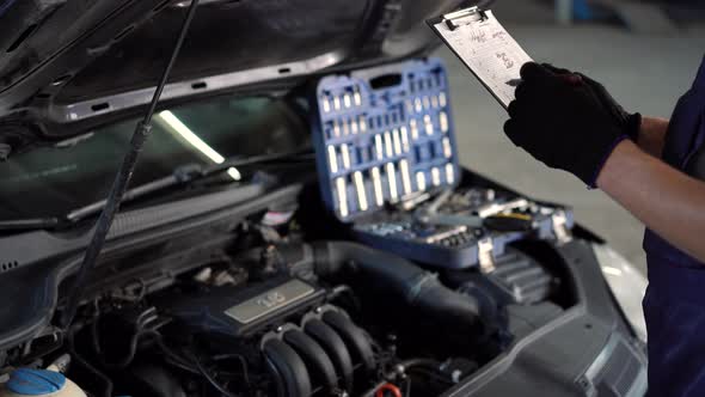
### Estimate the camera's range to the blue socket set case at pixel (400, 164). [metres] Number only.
3.14

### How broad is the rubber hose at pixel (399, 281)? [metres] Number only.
0.08

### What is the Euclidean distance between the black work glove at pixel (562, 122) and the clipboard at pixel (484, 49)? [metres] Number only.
0.26

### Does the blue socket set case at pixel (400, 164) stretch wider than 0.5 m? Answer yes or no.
No

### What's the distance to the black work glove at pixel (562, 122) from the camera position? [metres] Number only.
1.99

